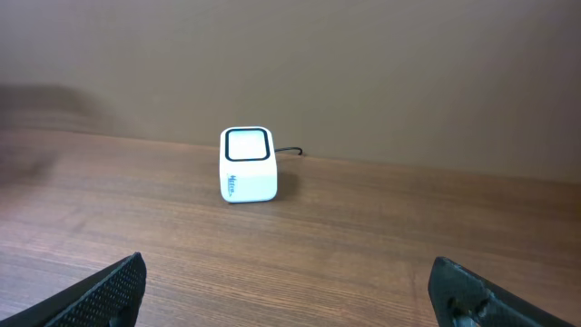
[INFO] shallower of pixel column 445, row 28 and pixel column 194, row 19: pixel column 445, row 28
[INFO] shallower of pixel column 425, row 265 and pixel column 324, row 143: pixel column 425, row 265
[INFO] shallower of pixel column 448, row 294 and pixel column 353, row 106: pixel column 448, row 294
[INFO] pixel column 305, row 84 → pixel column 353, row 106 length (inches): 4.1
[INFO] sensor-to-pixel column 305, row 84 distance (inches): 23.1
